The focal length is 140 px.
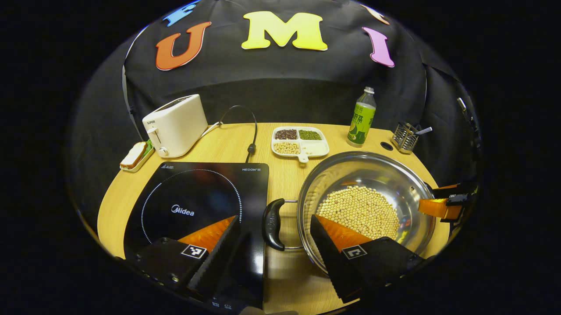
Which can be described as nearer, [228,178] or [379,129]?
[228,178]

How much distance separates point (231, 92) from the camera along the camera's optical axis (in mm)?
474

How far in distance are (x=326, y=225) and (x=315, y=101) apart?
0.540 m

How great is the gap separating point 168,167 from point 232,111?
1.257 ft

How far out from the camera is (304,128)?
0.438 metres

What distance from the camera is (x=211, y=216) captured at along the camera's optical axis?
0.170 m

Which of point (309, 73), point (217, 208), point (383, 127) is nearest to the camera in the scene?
point (217, 208)

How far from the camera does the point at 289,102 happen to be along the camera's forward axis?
1.703 ft

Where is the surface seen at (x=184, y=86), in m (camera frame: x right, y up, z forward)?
(-0.408, 0.357, 0.418)

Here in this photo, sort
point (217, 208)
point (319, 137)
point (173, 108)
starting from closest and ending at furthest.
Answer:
point (217, 208) → point (173, 108) → point (319, 137)

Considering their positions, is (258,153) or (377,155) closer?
(377,155)

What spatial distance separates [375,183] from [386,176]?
0.098 feet

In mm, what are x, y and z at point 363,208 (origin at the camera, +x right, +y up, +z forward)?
(154, -102, 211)

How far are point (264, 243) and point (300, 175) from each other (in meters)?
0.181

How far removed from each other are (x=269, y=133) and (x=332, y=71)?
391 mm

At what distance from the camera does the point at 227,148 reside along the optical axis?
1.246ft

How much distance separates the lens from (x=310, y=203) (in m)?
0.198

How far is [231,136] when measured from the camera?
0.432m

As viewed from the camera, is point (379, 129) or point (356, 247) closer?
point (356, 247)

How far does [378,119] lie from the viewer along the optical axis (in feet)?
1.697

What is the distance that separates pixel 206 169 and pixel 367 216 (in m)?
0.319

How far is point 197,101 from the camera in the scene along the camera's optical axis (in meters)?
0.376

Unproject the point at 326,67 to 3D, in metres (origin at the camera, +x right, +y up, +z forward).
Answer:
(0.185, 0.415, 0.413)
